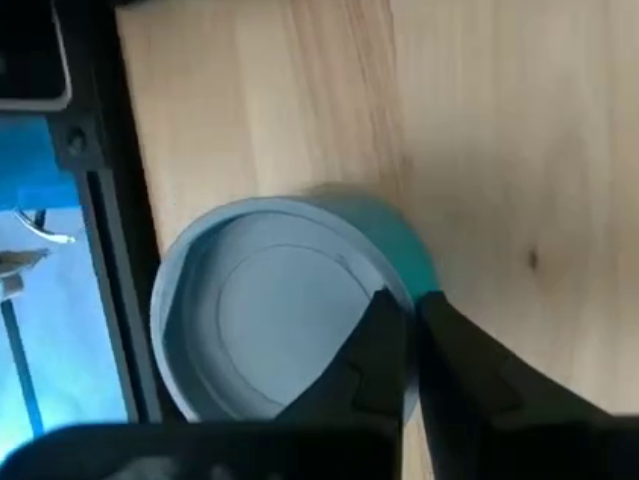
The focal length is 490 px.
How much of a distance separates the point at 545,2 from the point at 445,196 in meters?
0.047

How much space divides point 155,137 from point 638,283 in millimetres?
140

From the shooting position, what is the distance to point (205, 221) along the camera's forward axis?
112 mm

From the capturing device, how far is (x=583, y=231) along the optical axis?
0.335ft

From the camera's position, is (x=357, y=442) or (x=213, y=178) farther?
(x=213, y=178)

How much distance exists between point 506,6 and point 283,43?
0.057 m

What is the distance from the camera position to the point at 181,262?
11.7cm

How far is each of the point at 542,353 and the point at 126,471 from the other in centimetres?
10.3

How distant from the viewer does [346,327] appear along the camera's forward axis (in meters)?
0.110

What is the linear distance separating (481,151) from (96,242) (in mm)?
138

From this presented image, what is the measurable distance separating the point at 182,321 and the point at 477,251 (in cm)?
7.4

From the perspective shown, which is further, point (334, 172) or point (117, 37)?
point (117, 37)

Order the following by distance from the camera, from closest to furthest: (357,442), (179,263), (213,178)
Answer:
(357,442) → (179,263) → (213,178)

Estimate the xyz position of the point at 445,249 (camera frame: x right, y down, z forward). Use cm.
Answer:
(3.1, 0.2, 12.0)

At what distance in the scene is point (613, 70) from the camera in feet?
0.302

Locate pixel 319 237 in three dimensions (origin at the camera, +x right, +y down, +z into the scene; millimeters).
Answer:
(0, -1, 109)

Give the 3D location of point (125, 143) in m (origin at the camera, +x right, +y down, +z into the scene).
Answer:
(-0.063, -0.032, 0.167)

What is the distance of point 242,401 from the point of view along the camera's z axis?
4.86 inches

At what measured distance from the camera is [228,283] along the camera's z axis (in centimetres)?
12.1

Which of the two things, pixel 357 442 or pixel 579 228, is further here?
pixel 579 228

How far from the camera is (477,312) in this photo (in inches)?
4.70

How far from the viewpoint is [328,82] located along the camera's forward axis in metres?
0.125

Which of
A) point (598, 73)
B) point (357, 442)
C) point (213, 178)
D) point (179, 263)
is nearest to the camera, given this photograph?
point (357, 442)
